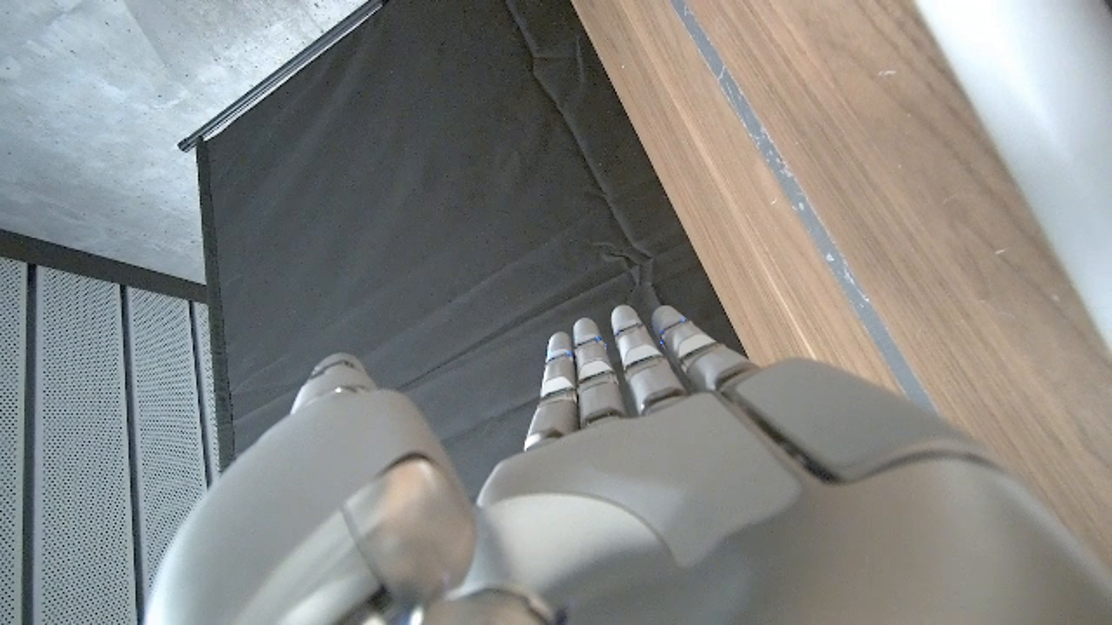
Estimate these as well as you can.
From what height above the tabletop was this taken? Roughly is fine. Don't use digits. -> fifteen centimetres
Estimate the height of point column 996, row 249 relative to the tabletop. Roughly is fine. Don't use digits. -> zero centimetres
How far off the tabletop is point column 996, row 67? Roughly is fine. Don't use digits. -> three centimetres
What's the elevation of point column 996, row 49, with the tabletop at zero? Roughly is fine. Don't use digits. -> three centimetres
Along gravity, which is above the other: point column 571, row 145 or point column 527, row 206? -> point column 527, row 206
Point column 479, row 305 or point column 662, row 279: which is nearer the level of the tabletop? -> point column 662, row 279
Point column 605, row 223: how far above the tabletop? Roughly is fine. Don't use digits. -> ten centimetres
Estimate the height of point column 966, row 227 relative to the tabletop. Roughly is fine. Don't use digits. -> zero centimetres
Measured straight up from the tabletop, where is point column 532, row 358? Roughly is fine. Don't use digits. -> twenty-seven centimetres
